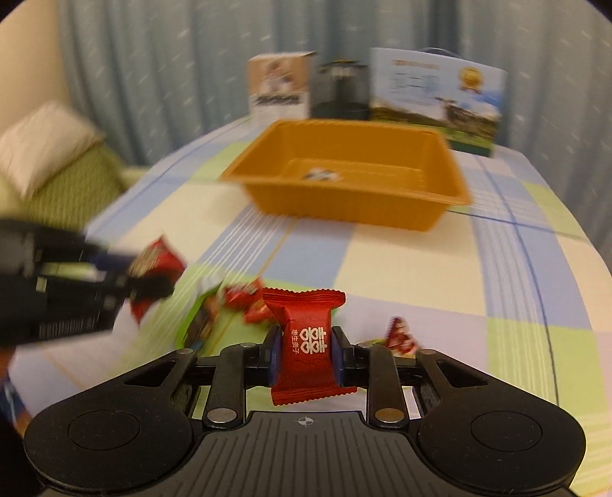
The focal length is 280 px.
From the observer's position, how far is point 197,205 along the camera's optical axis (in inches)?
15.03

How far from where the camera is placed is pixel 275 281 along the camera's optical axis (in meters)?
0.266

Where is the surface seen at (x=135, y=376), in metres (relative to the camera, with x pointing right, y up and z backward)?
(-0.050, -0.033, -0.068)

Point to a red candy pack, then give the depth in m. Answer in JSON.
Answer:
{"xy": [306, 337], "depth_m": 0.130}

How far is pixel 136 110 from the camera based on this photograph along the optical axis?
907 millimetres

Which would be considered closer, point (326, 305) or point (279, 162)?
point (326, 305)

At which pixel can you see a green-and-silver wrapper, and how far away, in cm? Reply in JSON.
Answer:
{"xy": [199, 321], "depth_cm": 20.6}

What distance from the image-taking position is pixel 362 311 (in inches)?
9.28

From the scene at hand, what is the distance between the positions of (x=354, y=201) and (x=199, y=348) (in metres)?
0.208

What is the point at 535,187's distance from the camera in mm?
399

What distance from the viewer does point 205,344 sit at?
215 millimetres

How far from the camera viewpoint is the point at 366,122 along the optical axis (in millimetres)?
405

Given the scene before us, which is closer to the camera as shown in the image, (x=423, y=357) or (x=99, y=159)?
(x=423, y=357)

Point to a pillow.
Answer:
(50, 153)

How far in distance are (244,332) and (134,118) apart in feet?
3.885

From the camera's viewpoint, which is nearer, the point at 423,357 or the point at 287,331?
the point at 423,357

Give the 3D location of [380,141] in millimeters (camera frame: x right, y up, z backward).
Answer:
(115, 192, -407)

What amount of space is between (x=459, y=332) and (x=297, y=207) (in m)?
0.218

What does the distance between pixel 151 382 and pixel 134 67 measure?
1254 millimetres

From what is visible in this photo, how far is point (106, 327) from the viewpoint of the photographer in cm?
12.6
